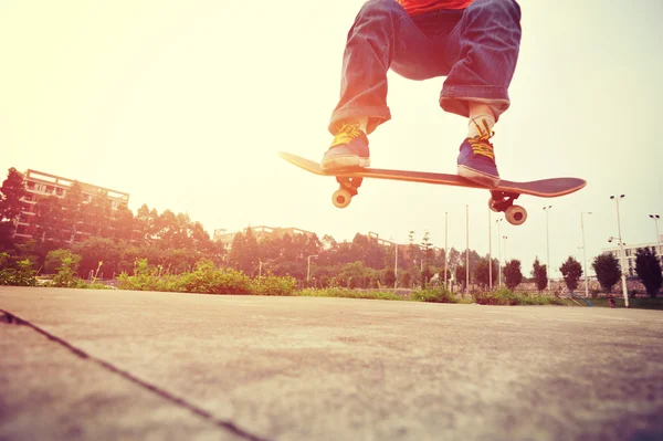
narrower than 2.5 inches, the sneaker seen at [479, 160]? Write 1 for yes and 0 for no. 0
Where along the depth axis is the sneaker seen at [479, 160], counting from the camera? 42.8 inches from the camera.
